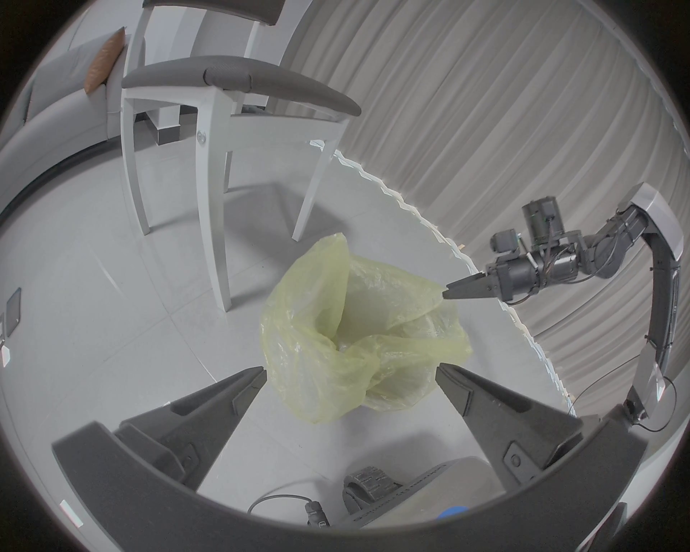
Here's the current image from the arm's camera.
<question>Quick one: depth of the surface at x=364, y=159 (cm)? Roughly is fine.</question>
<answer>136 cm, roughly.</answer>
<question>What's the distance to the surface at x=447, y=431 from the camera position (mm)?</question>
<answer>Approximately 430 mm.</answer>
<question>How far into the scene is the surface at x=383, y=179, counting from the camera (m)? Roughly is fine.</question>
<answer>The surface at x=383, y=179 sits about 1.37 m away.</answer>
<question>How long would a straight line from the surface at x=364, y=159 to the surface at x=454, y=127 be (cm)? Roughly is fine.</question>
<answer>Around 72 cm, point to point.</answer>
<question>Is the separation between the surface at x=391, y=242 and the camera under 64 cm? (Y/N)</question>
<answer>N</answer>
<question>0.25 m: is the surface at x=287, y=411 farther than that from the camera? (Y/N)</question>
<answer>Y</answer>
